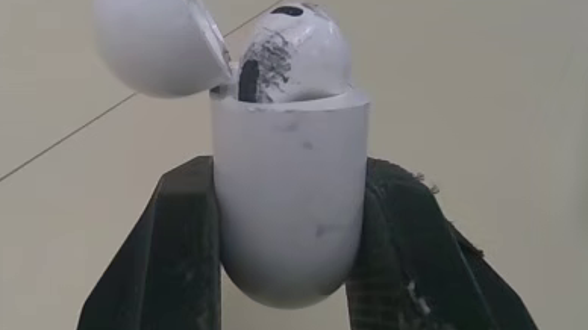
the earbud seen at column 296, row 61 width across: 1.3 cm
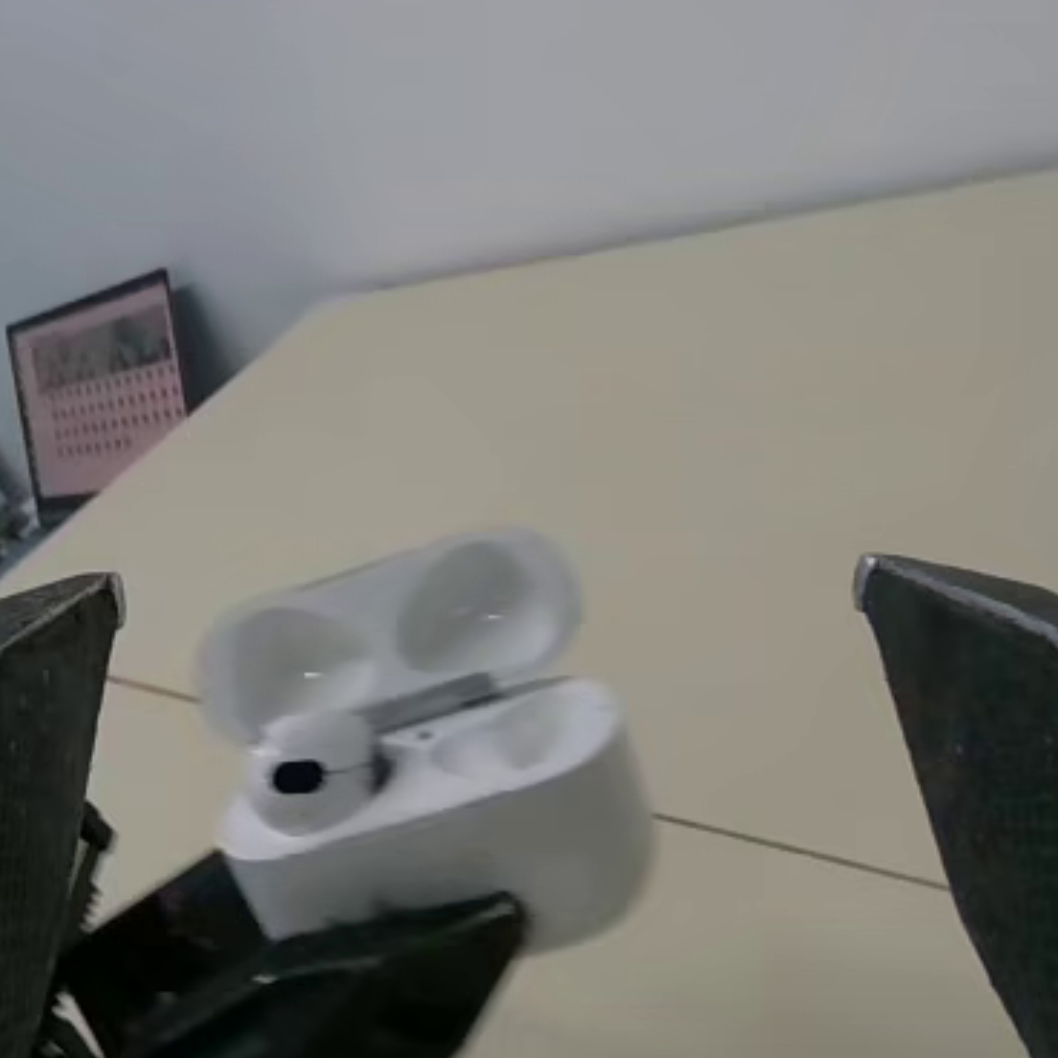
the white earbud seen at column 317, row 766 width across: 1.6 cm
